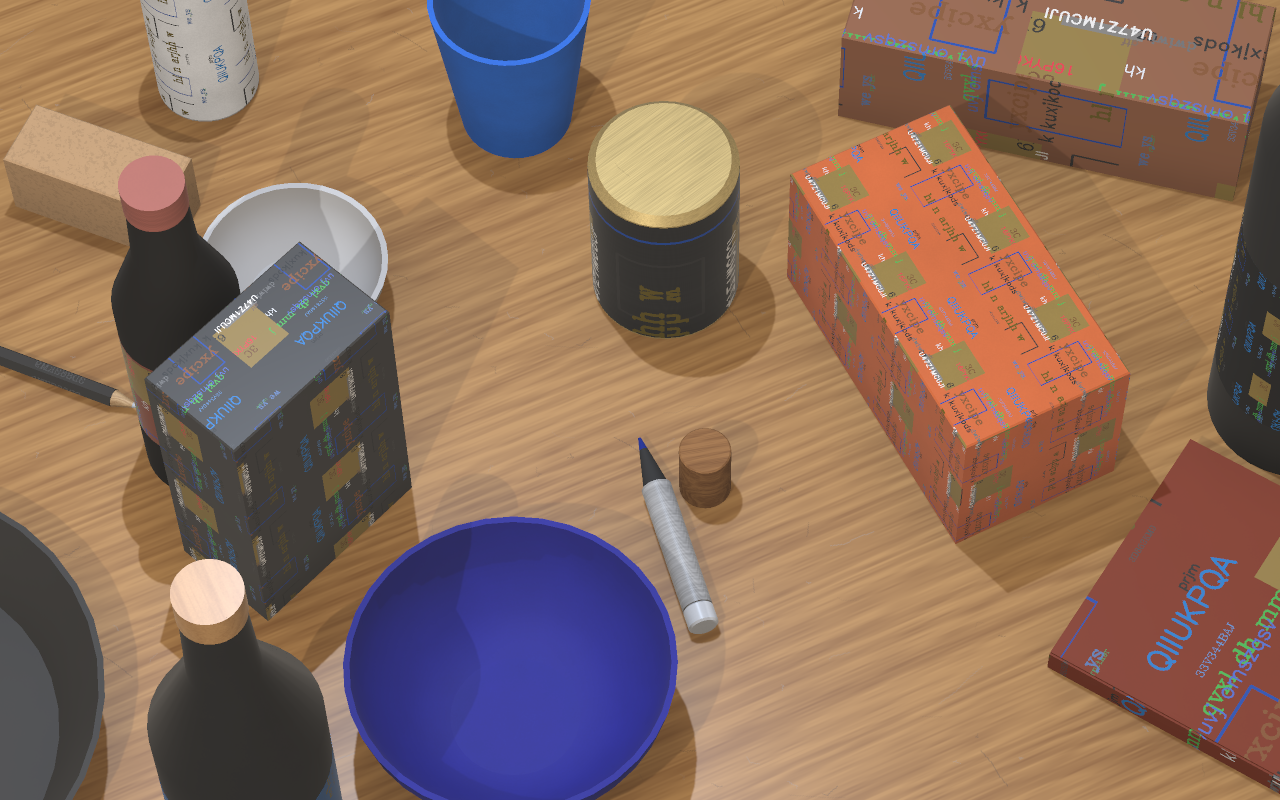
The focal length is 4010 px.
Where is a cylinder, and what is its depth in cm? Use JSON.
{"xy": [705, 468], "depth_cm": 193.7}
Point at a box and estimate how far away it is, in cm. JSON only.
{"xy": [79, 172], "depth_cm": 202.1}
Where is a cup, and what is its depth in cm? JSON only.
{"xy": [514, 90], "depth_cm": 200.7}
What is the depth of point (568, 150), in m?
2.077
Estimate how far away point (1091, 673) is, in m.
1.902
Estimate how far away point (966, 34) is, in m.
2.025
